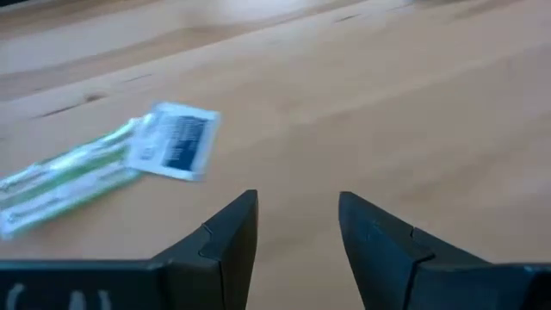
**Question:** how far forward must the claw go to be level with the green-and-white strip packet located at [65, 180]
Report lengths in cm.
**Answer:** 6.3 centimeters in the pointing direction.

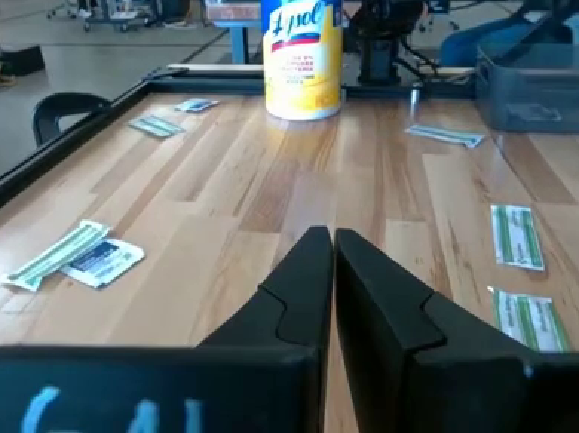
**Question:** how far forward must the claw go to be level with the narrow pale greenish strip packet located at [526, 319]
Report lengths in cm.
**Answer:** 16.5 centimeters in the pointing direction.

